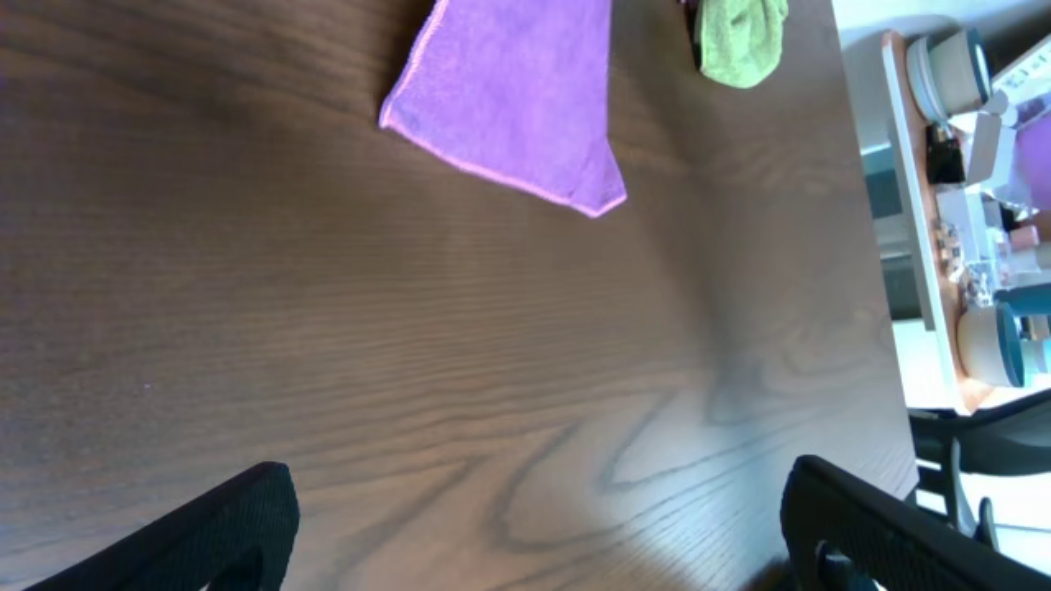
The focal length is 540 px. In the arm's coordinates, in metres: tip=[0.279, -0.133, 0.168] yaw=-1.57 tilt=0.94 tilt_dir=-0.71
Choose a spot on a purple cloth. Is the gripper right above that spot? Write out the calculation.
Purple cloth: pixel (495, 100)
Spot straight below the gripper: (244, 435)
Offset right in the picture ≈ 0.123 m
Offset up in the picture ≈ 0.207 m
Picture right, in the arm's axes = (cos(yaw), sin(yaw)) = (cos(-1.57), sin(-1.57)) = (0.001, -1.000)
Picture up, in the arm's axes = (-sin(yaw), cos(yaw)) = (1.000, 0.001)
Move = offset right × picture right + offset up × picture up = 0.123 × (0.001, -1.000) + 0.207 × (1.000, 0.001) = (0.207, -0.123) m
New position = tip + move = (0.279, -0.133) + (0.207, -0.123) = (0.486, -0.256) m
Length of the move = √(0.207² + (-0.123)²) = 0.241 m
Lined up (within 0.02 m)? 0.241 ≥ 0.02, so no
